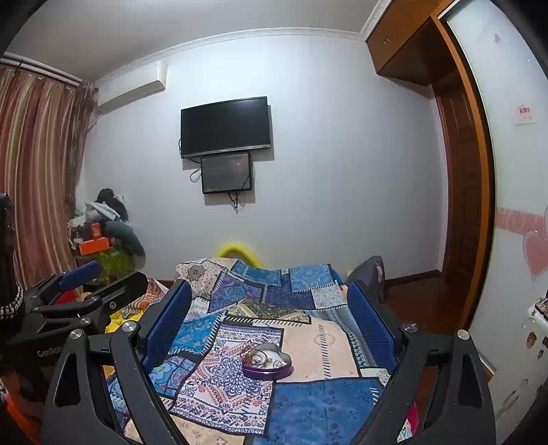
How do point (291, 79) and point (345, 391) compare, which is closer to the camera?

It looks like point (345, 391) is nearer.

For this image, is point (266, 166) less than 2.5 feet away from the camera? Return a boolean.

False

How far away does point (160, 125) sit from the point where this was shot?

About 5.1 feet from the camera.

What's the straight distance from point (266, 166) over to point (345, 391)?

Looks like 5.0 feet.

How much distance lies between point (405, 74) and point (279, 188), point to point?

I'd say 5.5 feet.

How far apart are point (160, 125) and point (411, 315) in real space, point to point?

That's roughly 8.6 feet.

